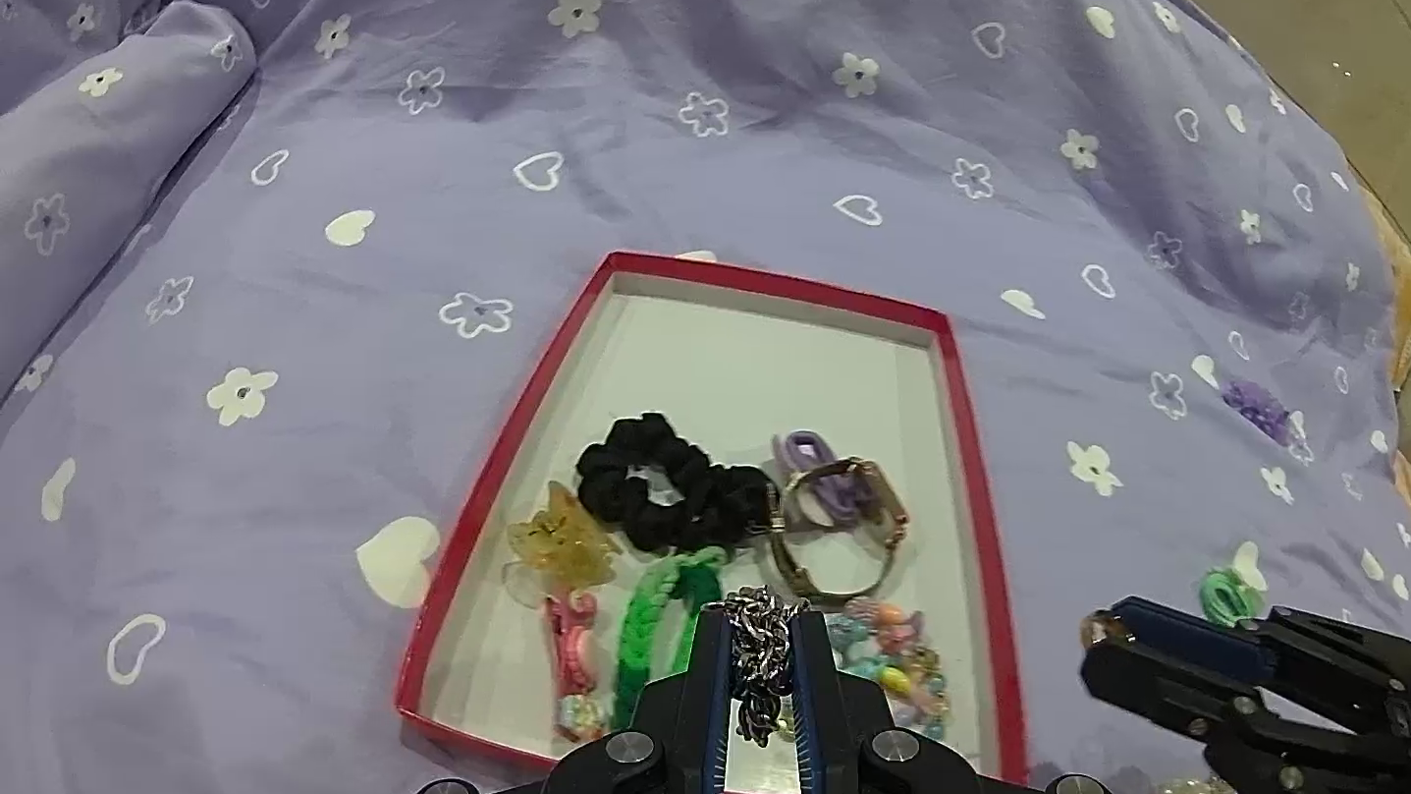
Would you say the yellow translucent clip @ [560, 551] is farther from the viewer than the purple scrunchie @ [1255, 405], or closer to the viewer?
closer
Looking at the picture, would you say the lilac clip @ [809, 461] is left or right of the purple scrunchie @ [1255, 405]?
left
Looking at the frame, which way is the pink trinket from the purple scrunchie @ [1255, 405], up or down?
down
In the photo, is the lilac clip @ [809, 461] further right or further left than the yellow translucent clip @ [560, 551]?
right
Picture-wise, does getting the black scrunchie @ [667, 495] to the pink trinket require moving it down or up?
down
